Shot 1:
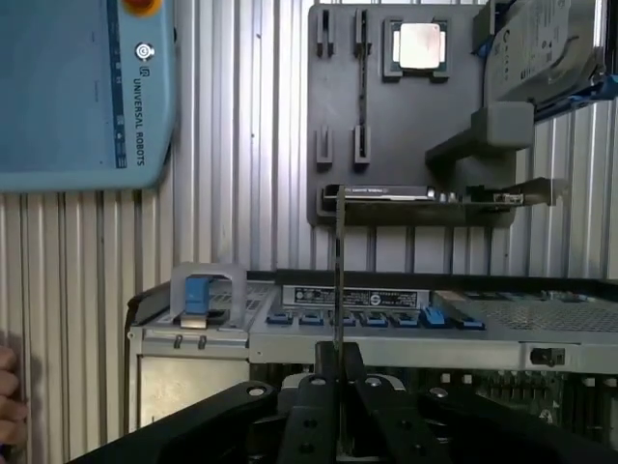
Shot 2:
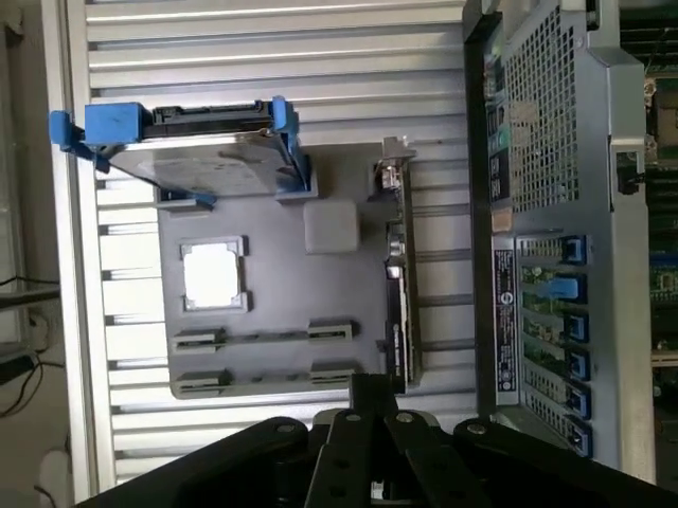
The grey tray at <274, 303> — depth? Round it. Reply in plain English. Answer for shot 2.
It's about 35 centimeters away.
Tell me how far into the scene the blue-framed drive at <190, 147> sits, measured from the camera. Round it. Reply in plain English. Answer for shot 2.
It's about 21 centimeters away.
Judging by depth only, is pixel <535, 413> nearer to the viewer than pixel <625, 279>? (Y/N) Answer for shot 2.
N
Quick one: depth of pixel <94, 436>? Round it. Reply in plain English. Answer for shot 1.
Estimated at 40 centimeters.
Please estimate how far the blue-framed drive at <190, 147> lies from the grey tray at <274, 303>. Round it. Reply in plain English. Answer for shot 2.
It's about 17 centimeters.
